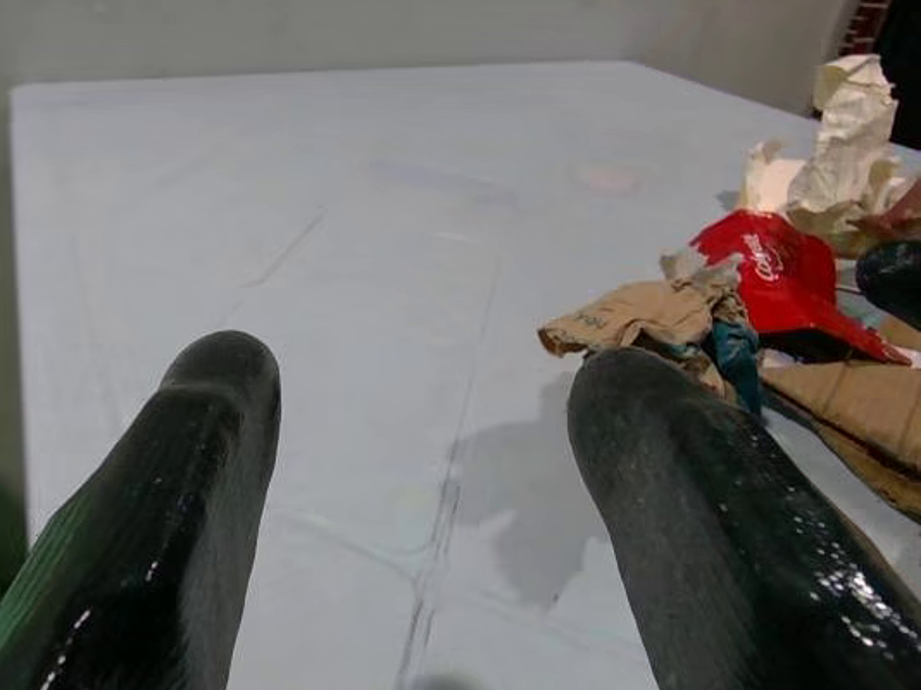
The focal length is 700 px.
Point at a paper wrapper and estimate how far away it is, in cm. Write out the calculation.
Location: (849, 181)
Edge pixels: (795, 224), (886, 82)
Size in the image = sqrt((886 - 795)^2 + (224 - 82)^2) = 169 px
Real size ≈ 9.1 cm
Distance = focal length * real size / size in the image = 700 * 9.1 / 169 = 37.7 cm
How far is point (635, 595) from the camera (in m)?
0.086
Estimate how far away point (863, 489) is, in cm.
23.8
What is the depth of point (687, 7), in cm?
94.5
